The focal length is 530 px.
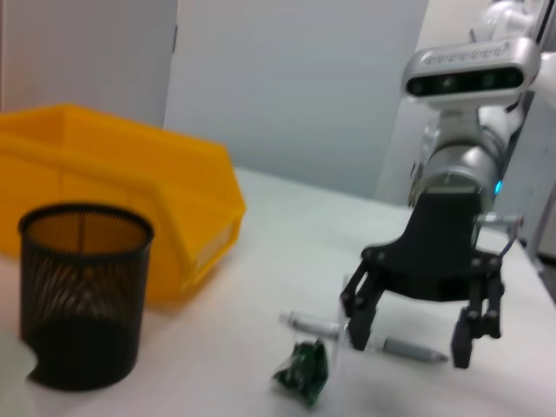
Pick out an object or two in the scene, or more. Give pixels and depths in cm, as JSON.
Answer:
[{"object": "pen", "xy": [408, 350], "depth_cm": 45.7}]

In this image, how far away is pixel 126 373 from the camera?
0.371 meters

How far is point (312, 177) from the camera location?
3.141 ft

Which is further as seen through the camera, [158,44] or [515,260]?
[158,44]

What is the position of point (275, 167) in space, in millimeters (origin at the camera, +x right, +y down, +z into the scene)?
(6, -77, 947)

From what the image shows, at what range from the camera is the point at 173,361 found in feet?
1.299

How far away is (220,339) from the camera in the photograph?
432 millimetres

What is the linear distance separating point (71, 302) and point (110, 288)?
2.4 centimetres

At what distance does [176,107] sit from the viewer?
899 mm

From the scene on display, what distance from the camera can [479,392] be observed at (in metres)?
0.433

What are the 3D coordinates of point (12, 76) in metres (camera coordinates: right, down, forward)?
(-0.250, -0.129, 0.514)

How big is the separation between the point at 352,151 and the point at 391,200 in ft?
6.225

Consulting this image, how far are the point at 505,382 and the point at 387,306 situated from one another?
12.6cm

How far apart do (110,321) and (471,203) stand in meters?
0.251

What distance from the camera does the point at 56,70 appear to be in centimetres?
57.9

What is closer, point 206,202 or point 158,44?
point 206,202

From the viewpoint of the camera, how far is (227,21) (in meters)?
0.851

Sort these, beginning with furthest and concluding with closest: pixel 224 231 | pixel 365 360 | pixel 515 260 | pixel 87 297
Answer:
pixel 515 260
pixel 224 231
pixel 365 360
pixel 87 297
